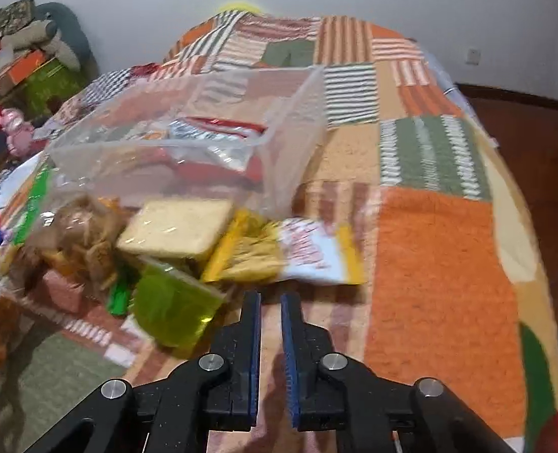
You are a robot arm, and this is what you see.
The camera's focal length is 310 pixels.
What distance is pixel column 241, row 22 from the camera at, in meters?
0.629 m.
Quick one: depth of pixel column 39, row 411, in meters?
0.124 m.
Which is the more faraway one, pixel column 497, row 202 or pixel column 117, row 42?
Pixel column 117, row 42.
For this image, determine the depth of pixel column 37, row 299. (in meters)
0.200 m.
